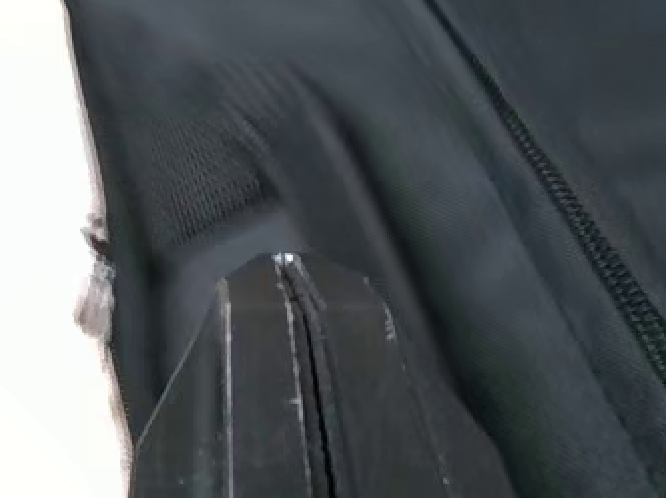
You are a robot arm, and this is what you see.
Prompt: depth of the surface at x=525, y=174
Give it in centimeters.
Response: 15.4 centimeters

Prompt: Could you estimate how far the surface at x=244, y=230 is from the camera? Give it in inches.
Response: 6.4 inches

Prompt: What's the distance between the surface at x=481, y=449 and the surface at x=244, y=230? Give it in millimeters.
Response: 103 millimeters

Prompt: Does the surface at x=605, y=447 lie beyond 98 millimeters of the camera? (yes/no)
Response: Yes

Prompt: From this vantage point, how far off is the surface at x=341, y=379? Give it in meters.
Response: 0.068 meters

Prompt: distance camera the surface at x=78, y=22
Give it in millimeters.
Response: 228 millimeters

